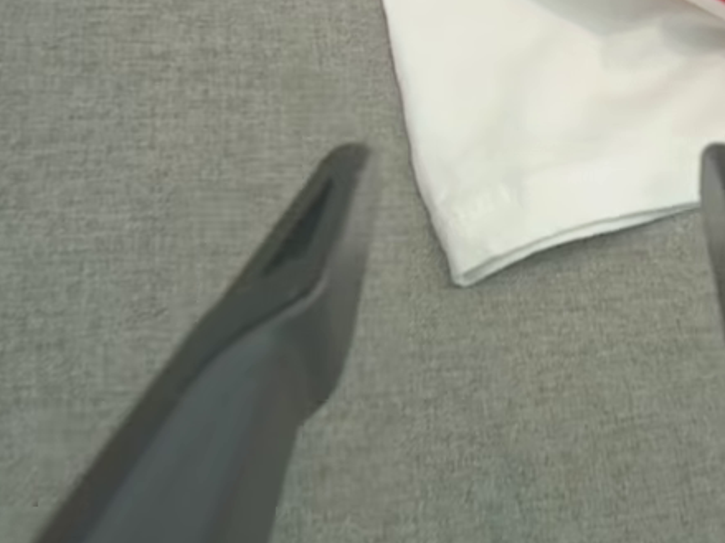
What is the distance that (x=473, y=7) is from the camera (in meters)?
0.213

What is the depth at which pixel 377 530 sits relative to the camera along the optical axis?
175 mm

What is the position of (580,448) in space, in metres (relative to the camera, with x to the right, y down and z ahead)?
(0.048, 0.039, 0.183)

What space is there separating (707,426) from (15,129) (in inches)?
6.76

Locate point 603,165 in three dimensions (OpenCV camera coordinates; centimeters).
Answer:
(5.8, -2.5, 18.9)

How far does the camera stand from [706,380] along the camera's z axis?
189 millimetres

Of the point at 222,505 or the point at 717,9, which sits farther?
the point at 717,9

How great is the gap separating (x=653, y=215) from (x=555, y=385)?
4.7 cm

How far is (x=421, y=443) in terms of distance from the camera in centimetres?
18.0

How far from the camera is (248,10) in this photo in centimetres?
21.0

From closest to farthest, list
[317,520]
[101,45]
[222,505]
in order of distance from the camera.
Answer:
[222,505]
[317,520]
[101,45]

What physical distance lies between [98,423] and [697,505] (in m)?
0.128

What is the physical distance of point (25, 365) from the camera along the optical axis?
0.583 feet

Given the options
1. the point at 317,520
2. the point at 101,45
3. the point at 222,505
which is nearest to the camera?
the point at 222,505

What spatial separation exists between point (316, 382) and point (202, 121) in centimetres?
12.2

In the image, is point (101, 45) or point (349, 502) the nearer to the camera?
point (349, 502)

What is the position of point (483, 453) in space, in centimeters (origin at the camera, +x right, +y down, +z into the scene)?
(2.6, 3.9, 18.0)

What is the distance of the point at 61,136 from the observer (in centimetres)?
19.3

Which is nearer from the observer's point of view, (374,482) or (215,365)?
(215,365)

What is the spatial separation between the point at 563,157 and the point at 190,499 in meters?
0.141

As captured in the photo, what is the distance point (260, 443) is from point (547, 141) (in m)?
0.135

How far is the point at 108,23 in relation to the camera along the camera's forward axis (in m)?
0.205

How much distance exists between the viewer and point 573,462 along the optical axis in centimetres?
18.2
